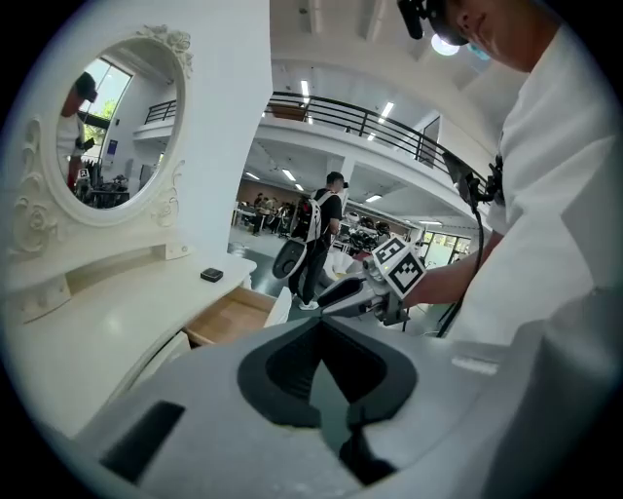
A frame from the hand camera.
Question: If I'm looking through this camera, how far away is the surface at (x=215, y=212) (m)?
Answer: That's 0.898 m.

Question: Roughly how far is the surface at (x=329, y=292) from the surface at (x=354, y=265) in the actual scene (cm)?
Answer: I'd say 293.5 cm.

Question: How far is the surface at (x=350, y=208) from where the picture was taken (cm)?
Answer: Approximately 493.9 cm.

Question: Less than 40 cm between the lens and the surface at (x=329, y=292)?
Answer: Yes.

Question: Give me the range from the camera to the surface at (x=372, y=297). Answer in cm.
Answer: Estimated at 23.1 cm.

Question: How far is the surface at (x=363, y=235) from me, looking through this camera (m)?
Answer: Its depth is about 3.276 m.

